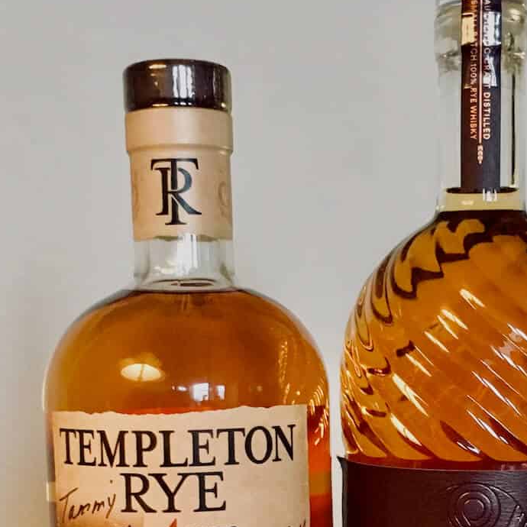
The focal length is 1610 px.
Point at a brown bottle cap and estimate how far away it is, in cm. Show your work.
Location: (176, 85)
Opposite edges: (124, 84), (229, 86)
Size in the image = √((229 − 124)² + (86 − 84)²) = 105 px
Actual size ≈ 3.4 cm
Distance from the camera = focal length × actual size / size in the image = 1610 × 3.4 / 105 = 52.1 cm
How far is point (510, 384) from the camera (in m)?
0.54
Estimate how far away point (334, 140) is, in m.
0.70
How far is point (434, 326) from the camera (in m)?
0.54
